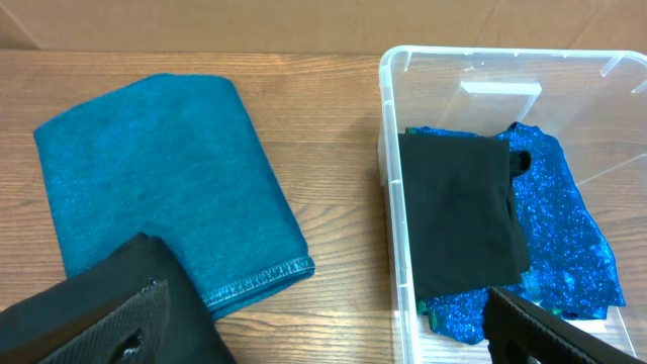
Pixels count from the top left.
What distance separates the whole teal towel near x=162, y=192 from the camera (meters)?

0.342

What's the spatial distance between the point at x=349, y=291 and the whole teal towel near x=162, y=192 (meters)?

0.223

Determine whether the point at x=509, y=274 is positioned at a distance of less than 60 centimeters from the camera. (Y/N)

Y

